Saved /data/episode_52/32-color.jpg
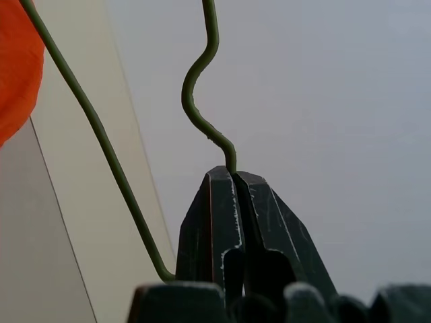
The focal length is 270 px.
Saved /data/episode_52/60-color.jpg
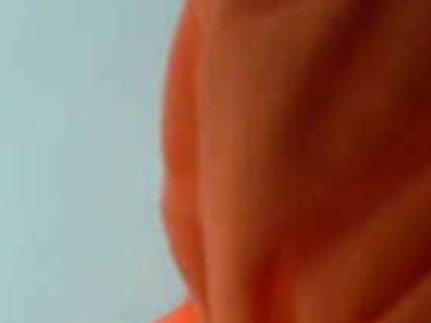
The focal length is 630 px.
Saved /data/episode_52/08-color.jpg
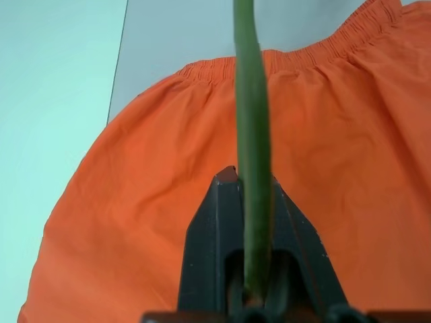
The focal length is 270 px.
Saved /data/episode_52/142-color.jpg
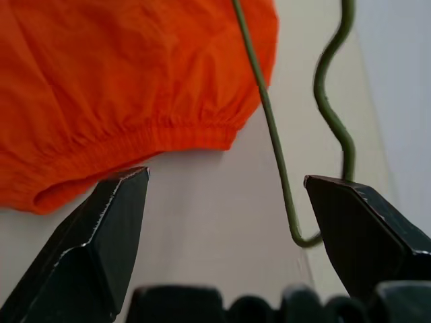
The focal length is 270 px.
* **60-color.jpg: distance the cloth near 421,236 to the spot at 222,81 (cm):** 2.7
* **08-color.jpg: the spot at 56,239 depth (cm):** 27.4
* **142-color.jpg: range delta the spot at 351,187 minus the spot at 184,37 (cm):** -23.1
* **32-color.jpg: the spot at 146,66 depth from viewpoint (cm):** 63.7
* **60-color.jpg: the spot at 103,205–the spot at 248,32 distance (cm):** 22.6
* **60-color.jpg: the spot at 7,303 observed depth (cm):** 29.5
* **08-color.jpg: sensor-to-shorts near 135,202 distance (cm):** 25.9
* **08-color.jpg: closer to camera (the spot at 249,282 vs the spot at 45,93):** spot at 249,282
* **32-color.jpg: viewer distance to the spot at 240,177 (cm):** 7.8
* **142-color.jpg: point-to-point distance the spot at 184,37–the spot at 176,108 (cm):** 9.4
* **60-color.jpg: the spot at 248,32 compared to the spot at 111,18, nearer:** spot at 248,32
